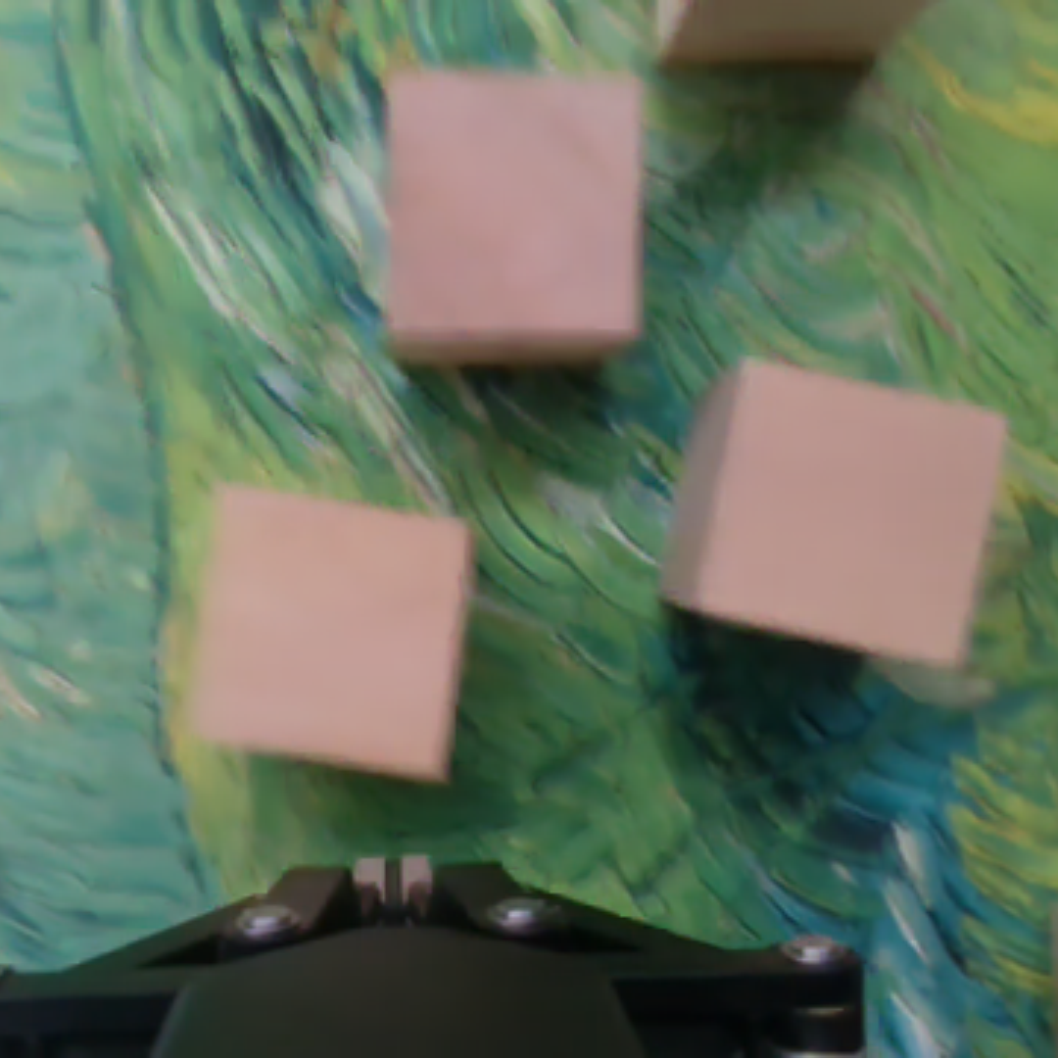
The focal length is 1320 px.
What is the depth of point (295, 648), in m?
0.304
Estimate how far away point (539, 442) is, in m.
0.361
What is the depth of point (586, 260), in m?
0.302
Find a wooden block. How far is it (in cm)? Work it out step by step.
Pixel: (515, 148)
Endpoints: (393, 217), (640, 221)
Size in pixels = √((640 − 393)² + (221 − 217)²) = 247 px
Physical size ≈ 5.6 cm
Distance from the camera = focal length × physical size / size in pixels = 1320 × 5.6 / 247 = 29.9 cm
